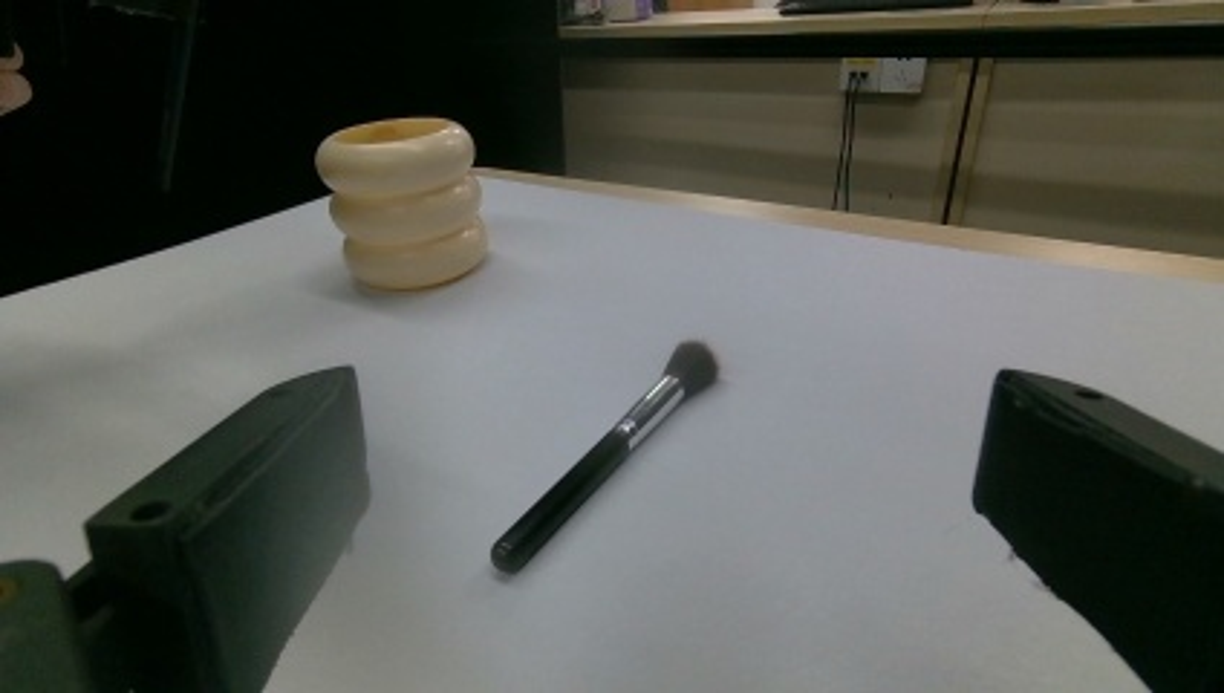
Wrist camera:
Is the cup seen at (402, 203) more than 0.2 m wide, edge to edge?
no
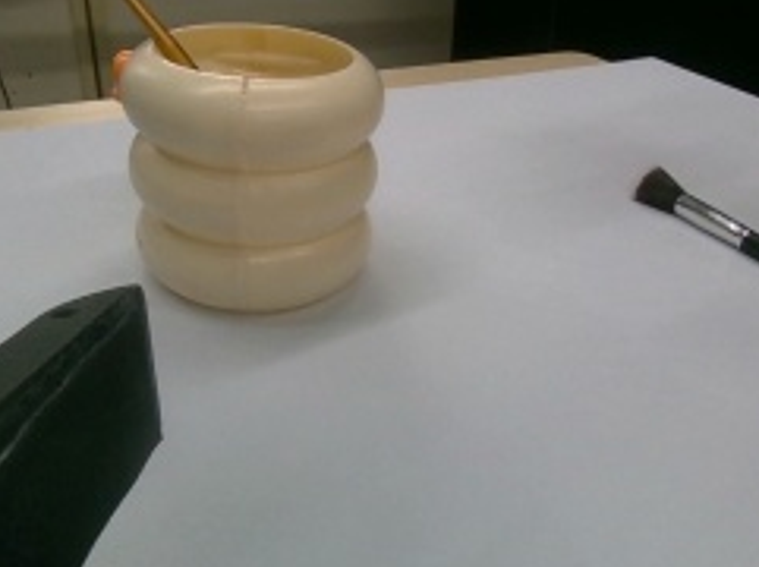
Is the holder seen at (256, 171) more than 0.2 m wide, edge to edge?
no
